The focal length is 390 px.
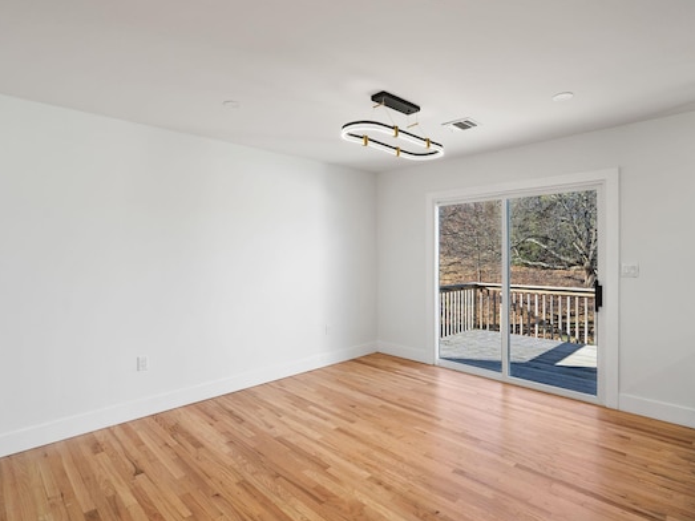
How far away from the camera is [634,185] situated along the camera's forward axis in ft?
10.5

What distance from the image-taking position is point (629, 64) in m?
2.20

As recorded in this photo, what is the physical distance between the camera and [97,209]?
313cm

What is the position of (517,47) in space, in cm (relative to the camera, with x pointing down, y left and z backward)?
(-115, -92, -205)

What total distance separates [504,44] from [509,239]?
2.44m

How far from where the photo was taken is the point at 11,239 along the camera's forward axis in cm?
278

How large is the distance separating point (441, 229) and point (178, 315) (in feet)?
10.1

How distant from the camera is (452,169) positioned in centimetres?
449

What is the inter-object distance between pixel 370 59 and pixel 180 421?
307 cm

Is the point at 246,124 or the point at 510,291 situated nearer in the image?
the point at 246,124

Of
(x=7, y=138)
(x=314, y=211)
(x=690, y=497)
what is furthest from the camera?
(x=314, y=211)

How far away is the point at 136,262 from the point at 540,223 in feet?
12.5

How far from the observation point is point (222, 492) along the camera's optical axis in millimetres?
2251

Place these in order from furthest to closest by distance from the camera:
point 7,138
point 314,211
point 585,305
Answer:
point 314,211, point 585,305, point 7,138

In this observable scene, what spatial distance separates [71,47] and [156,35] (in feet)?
1.73

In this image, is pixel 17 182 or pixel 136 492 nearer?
pixel 136 492

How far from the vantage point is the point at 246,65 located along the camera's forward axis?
230 centimetres

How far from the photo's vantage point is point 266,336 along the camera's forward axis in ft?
13.8

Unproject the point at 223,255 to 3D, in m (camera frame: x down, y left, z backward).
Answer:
(-0.05, 1.22, -3.88)

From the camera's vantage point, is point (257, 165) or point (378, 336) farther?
point (378, 336)

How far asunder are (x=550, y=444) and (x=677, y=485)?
696 mm

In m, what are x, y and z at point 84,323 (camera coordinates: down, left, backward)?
(0.49, 2.04, -3.08)

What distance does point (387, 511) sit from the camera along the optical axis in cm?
205
